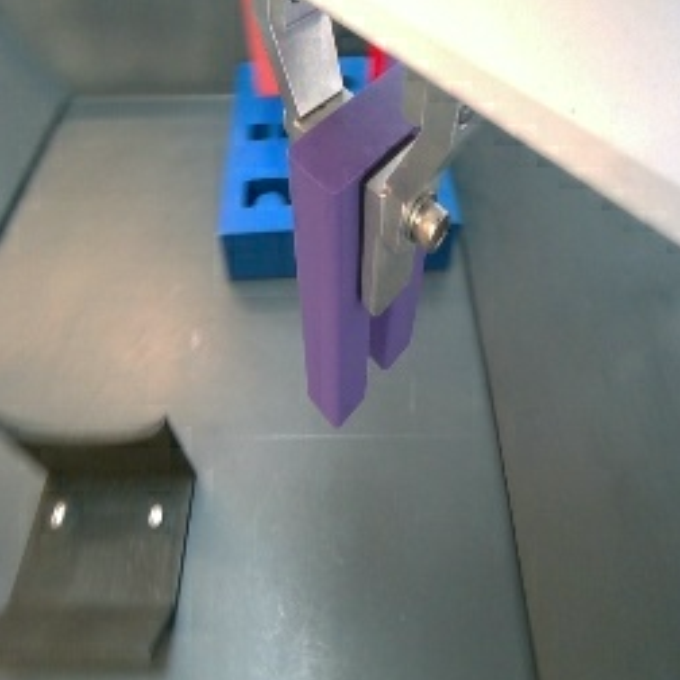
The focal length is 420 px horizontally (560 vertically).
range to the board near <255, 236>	0.40 metres.
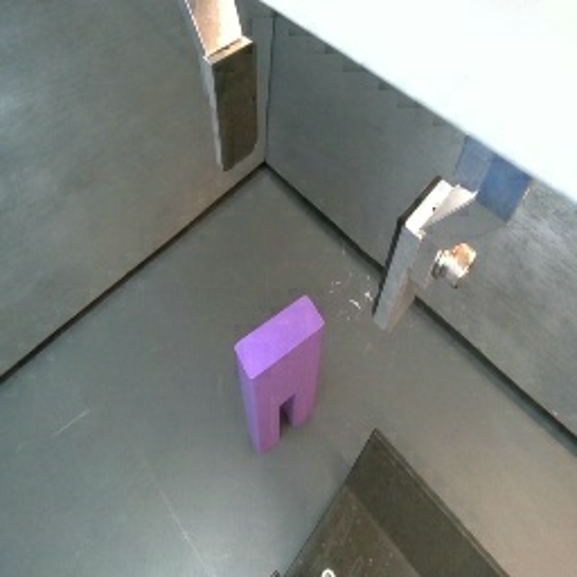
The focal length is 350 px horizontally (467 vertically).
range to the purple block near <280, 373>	0.21 metres.
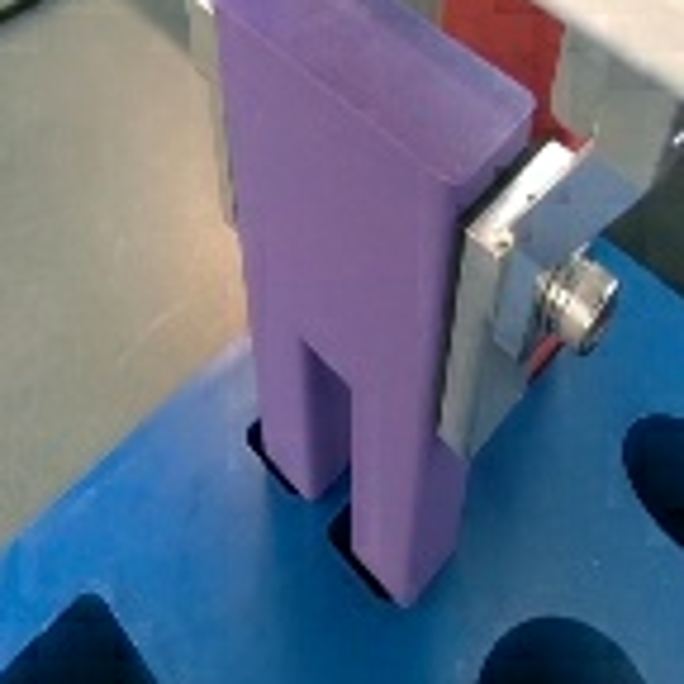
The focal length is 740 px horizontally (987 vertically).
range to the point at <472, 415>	0.13 metres.
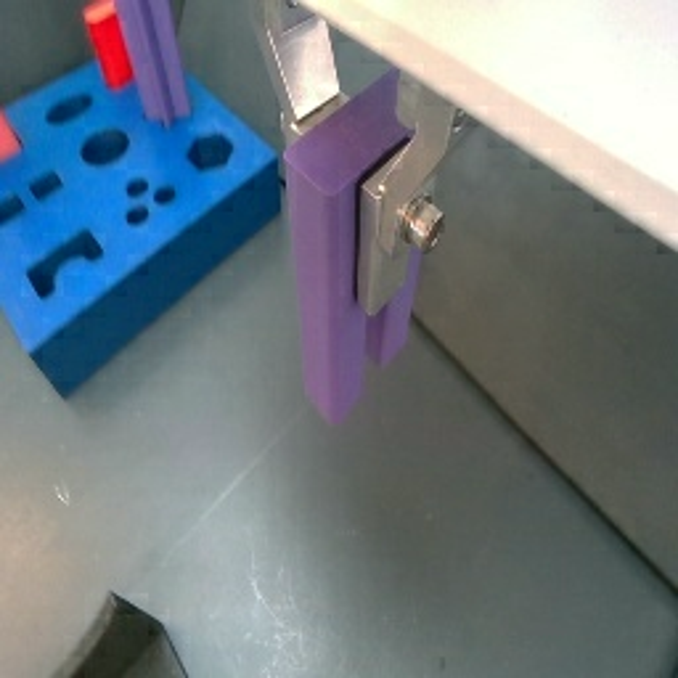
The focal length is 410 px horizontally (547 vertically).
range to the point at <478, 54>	0.07 metres.
